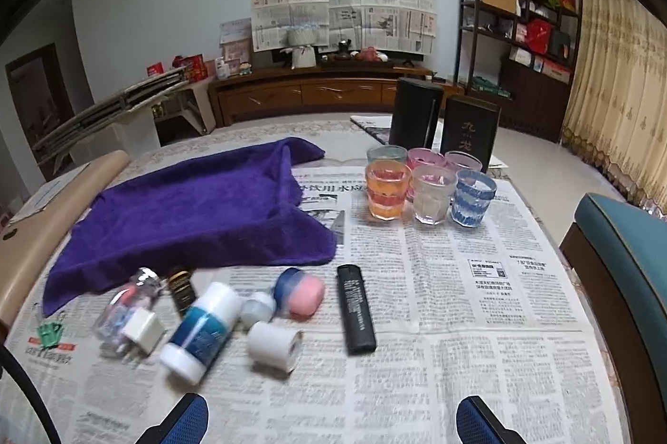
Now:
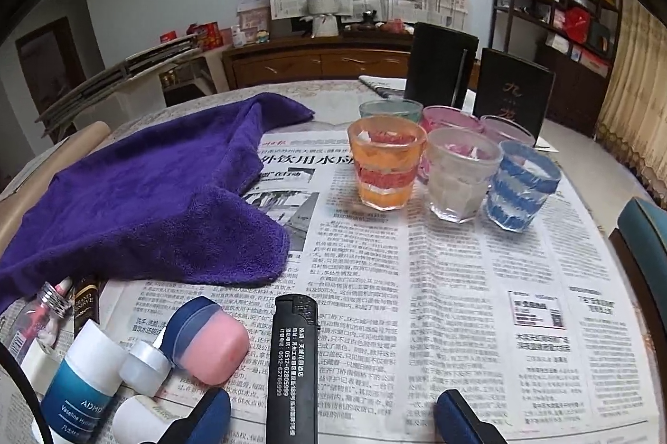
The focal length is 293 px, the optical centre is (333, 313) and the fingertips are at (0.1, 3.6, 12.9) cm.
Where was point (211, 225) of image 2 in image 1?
[289, 227]
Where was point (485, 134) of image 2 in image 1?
[448, 166]
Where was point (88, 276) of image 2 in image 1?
[177, 265]
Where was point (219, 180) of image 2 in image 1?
[287, 201]
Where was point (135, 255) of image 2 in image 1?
[227, 248]
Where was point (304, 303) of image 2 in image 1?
[355, 269]
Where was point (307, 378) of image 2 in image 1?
[364, 303]
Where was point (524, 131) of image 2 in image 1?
[475, 160]
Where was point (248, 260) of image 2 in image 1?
[313, 249]
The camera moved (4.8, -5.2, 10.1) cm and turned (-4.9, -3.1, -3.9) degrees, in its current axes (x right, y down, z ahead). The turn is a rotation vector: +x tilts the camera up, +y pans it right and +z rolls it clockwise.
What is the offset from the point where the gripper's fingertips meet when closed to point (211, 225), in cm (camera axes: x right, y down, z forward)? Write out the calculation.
Same point in image 1: (289, 227)
Lens distortion: too large to triangulate
Depth by eye ≈ 14.5 cm
Right of the camera ≈ -6.6 cm
Down from the camera ≈ -4.8 cm
Offset = (right, down, depth) − fingertips = (-6.6, -4.8, 14.5) − (0.1, 3.6, 12.9) = (-6.7, -8.4, 1.6) cm
If I closed now, would that point be between the fingertips? no
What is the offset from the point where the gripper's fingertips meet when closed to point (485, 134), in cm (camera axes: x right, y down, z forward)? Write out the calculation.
Same point in image 1: (448, 166)
Lens distortion: too large to triangulate
Depth by eye ≈ 16.1 cm
Right of the camera ≈ 11.0 cm
Down from the camera ≈ -13.0 cm
Offset = (right, down, depth) − fingertips = (11.0, -13.0, 16.1) − (0.1, 3.6, 12.9) = (10.9, -16.6, 3.2) cm
If I closed now, would that point be between the fingertips? no
